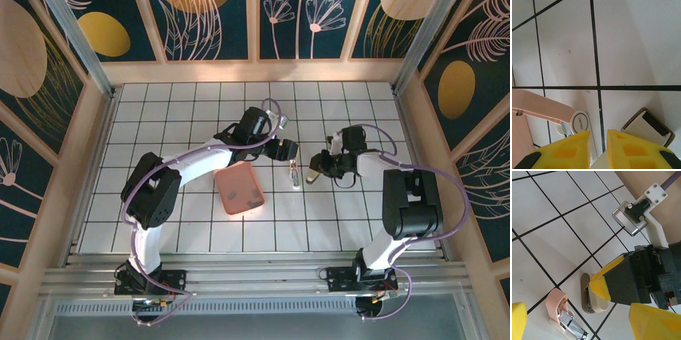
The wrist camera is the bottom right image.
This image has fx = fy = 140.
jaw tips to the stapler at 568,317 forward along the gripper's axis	0.071 m
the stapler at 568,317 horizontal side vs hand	left
